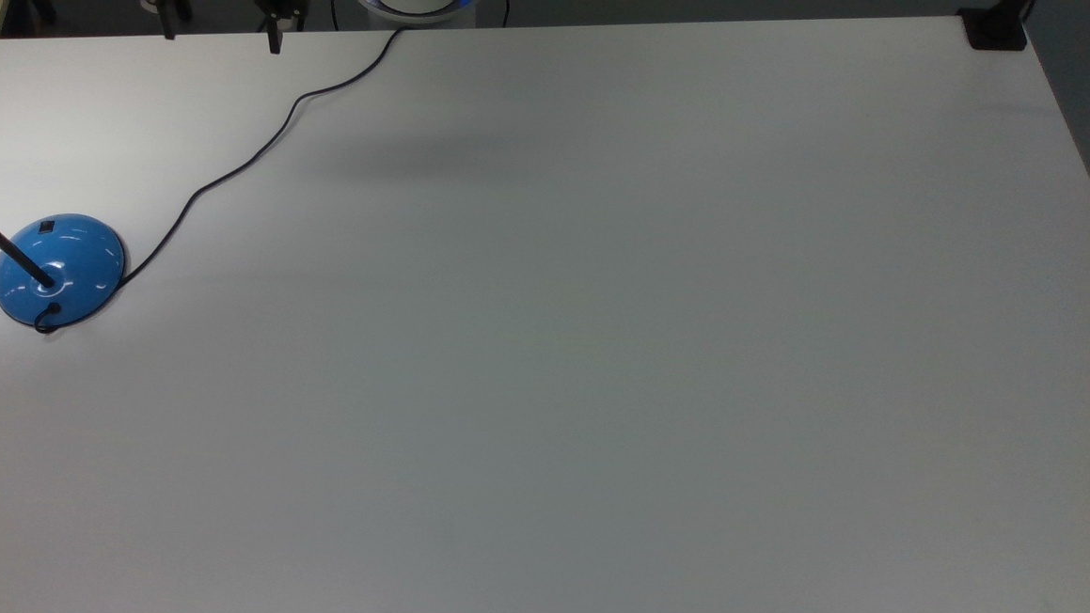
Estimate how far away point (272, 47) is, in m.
0.667
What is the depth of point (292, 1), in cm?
62.3
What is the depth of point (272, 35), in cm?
65.6
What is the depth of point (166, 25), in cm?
65.3
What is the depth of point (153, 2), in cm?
63.1
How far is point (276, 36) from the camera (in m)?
0.659
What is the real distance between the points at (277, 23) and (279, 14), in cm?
1.7
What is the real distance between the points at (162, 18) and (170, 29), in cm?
1.6
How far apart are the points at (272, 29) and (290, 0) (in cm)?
3.7
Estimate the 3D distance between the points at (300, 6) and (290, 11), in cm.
1.1
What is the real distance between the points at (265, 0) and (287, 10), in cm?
1.9
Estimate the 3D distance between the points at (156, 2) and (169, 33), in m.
0.029
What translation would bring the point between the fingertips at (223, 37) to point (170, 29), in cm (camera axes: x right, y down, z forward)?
-3.8, -0.2, -1.2
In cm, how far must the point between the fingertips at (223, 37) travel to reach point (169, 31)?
4.0
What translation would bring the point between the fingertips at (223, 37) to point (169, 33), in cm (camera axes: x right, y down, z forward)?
-3.7, 0.2, -1.5
